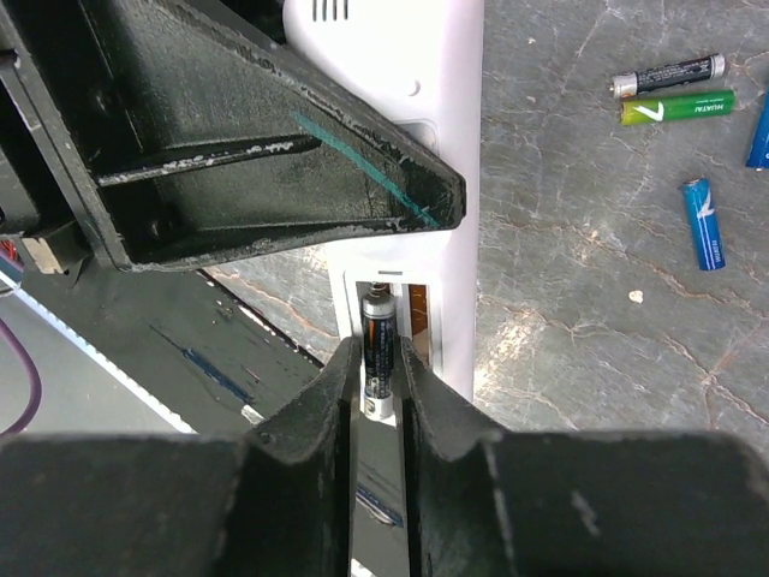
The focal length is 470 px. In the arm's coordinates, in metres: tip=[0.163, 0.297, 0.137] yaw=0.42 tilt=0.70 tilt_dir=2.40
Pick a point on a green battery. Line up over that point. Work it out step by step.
Green battery: pixel (701, 105)
Going straight down, the gripper lands at: (375, 346)
Gap right in the picture ≈ 0.110 m
Gap up in the picture ≈ 0.080 m
Picture right, in the arm's axes = (cos(yaw), sin(yaw)) = (cos(0.42), sin(0.42)) = (0.913, 0.408)
Picture up, in the arm's axes = (-sin(yaw), cos(yaw)) = (-0.408, 0.913)
Move = gap right × picture right + gap up × picture up = 0.110 × (0.913, 0.408) + 0.080 × (-0.408, 0.913) = (0.068, 0.118) m
Target = tip + move = (0.163, 0.297) + (0.068, 0.118) = (0.231, 0.415) m
Length of the move = √(0.068² + 0.118²) = 0.136 m
Already lined up (within 0.02 m)? 0.136 ≥ 0.02, so no
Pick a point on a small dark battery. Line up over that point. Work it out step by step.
Small dark battery: pixel (377, 305)
Going straight down, the gripper lands at: (375, 346)
Gap right in the picture ≈ 0.004 m
Gap up in the picture ≈ 0.017 m
Picture right, in the arm's axes = (cos(yaw), sin(yaw)) = (cos(0.42), sin(0.42)) = (0.913, 0.408)
Picture up, in the arm's axes = (-sin(yaw), cos(yaw)) = (-0.408, 0.913)
Move = gap right × picture right + gap up × picture up = 0.004 × (0.913, 0.408) + 0.017 × (-0.408, 0.913) = (-0.003, 0.017) m
Target = tip + move = (0.163, 0.297) + (-0.003, 0.017) = (0.160, 0.314) m
Length of the move = √((-0.003)² + 0.017²) = 0.017 m
Already lined up (within 0.02 m)? 0.017 < 0.02, so yes
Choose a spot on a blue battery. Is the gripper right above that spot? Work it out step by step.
Blue battery: pixel (698, 195)
Going straight down, the gripper lands at: (375, 346)
Gap right in the picture ≈ 0.114 m
Gap up in the picture ≈ 0.042 m
Picture right, in the arm's axes = (cos(yaw), sin(yaw)) = (cos(0.42), sin(0.42)) = (0.913, 0.408)
Picture up, in the arm's axes = (-sin(yaw), cos(yaw)) = (-0.408, 0.913)
Move = gap right × picture right + gap up × picture up = 0.114 × (0.913, 0.408) + 0.042 × (-0.408, 0.913) = (0.087, 0.085) m
Target = tip + move = (0.163, 0.297) + (0.087, 0.085) = (0.250, 0.382) m
Length of the move = √(0.087² + 0.085²) = 0.122 m
Lined up (within 0.02 m)? 0.122 ≥ 0.02, so no
